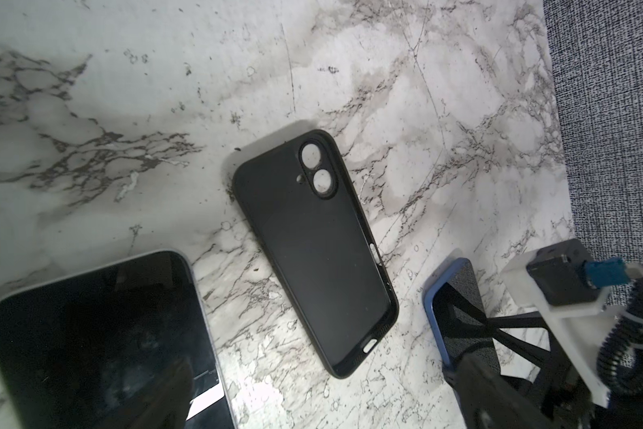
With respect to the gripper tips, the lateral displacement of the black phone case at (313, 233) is 0.4 centimeters left.
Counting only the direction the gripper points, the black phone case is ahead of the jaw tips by 10.0 centimeters.
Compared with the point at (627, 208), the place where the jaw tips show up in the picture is lower.
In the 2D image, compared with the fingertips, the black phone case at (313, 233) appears higher.
